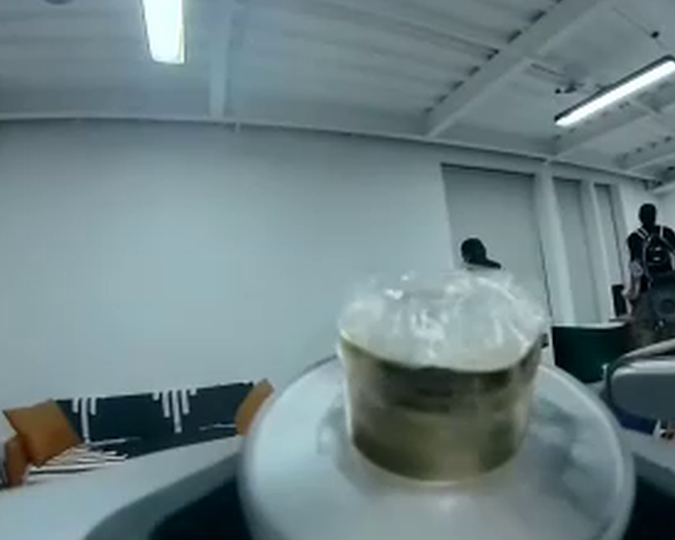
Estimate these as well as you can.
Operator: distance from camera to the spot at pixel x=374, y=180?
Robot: 3.43m
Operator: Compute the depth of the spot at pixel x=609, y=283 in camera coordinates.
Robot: 4.43m
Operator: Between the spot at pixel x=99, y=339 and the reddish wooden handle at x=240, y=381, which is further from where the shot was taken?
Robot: This image doesn't seem to have a reddish wooden handle in it.
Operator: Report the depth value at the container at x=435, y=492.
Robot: 0.07m
